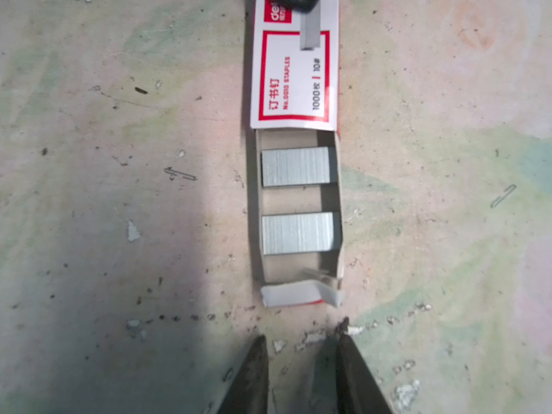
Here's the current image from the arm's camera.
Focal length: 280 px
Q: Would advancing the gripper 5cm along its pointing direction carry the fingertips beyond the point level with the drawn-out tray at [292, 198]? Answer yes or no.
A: yes
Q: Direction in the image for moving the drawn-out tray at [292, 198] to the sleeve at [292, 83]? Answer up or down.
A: up
